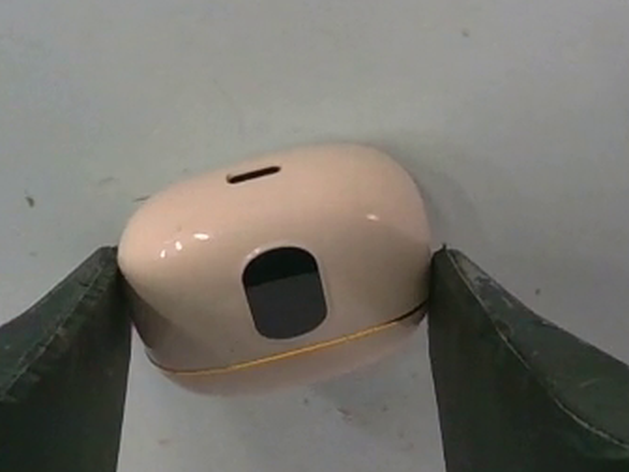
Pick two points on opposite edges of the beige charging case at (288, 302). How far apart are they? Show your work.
Real size ~ 4.0 cm
Edges: (254, 160), (307, 381)
Size in pixels = sqrt((307 - 254)**2 + (381 - 160)**2) = 227 px
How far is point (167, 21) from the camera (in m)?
0.130
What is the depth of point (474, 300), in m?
0.113
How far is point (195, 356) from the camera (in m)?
0.134
